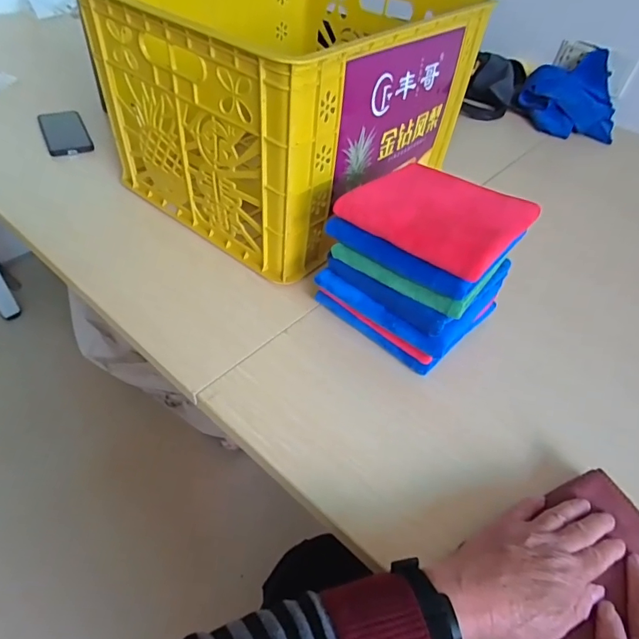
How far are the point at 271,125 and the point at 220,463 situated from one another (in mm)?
1030

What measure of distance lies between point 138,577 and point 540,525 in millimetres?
1315

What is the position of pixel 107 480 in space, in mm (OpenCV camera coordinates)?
(-674, 510, 1458)

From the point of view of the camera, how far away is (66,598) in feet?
4.567

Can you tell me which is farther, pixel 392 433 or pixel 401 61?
pixel 401 61

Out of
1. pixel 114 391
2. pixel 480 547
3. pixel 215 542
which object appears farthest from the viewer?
pixel 114 391

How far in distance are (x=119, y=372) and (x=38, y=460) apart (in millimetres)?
538

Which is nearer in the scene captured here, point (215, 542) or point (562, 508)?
point (562, 508)

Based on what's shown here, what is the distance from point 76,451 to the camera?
149.4 cm

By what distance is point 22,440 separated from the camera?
5.042ft

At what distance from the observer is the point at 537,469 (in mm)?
463

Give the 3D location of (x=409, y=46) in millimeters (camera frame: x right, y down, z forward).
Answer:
(112, -339, 570)

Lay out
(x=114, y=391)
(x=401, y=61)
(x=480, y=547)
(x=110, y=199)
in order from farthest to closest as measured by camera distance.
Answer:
1. (x=114, y=391)
2. (x=110, y=199)
3. (x=401, y=61)
4. (x=480, y=547)

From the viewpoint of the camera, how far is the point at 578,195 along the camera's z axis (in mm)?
933

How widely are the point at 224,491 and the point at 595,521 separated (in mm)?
1041

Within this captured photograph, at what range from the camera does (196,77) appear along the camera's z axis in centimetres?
52.8

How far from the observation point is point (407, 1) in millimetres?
794

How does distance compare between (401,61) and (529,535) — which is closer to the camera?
(529,535)

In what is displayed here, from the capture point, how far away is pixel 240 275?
0.645 m

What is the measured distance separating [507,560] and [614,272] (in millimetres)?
608

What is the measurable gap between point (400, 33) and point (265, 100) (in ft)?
0.642

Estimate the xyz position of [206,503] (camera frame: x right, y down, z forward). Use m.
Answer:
(-0.317, 0.514, 1.287)

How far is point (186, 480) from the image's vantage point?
1.343m
